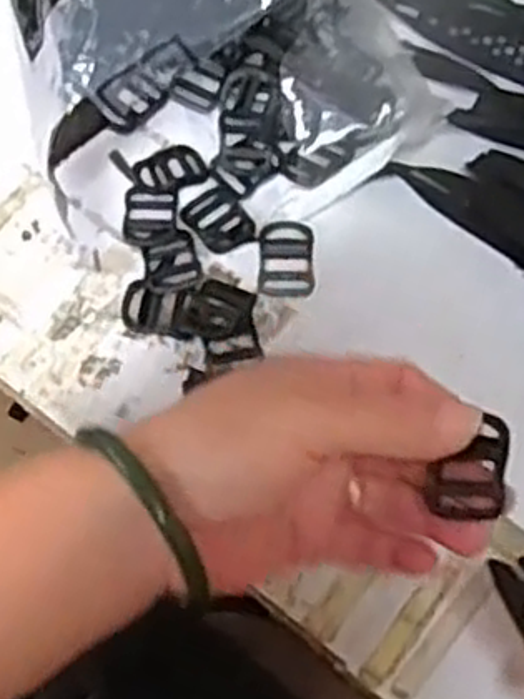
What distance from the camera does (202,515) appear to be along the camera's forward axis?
36.5 cm

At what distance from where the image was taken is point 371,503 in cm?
41.3

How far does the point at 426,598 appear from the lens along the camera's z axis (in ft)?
1.577

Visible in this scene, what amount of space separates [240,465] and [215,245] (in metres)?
0.188

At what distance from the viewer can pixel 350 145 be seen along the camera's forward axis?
53.9cm

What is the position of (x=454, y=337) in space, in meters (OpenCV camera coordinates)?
(0.091, -0.006, 0.529)

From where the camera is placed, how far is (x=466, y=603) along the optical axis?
1.577ft

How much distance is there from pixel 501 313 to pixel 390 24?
0.167 meters

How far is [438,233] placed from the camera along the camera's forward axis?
1.766 ft

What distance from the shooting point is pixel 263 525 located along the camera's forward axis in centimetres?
38.4

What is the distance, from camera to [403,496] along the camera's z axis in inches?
16.19

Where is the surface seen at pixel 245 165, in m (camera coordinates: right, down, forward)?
(-0.008, -0.091, 0.545)

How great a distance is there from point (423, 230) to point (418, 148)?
0.045 m

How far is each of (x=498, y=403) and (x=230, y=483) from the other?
19.5 cm

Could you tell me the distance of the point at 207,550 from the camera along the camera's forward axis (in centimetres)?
36.9

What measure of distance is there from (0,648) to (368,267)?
0.257 m

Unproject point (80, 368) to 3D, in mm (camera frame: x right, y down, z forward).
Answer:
(-84, 9, 512)
